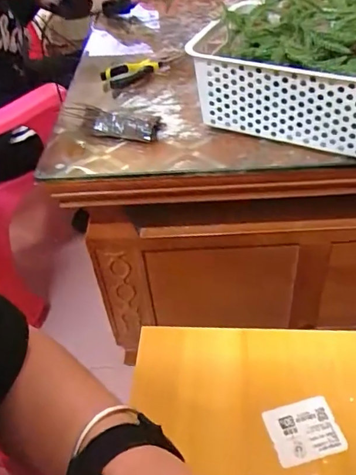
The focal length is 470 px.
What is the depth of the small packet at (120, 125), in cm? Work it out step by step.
Edge pixels: (65, 111), (162, 128)
Real size ≈ 14.4 cm
Size in the image = √((162 − 65)² + (128 − 111)²) = 98 px
Distance from the camera = focal length × real size ÷ size in the image = 470 × 14.4 ÷ 98 = 69.1 cm
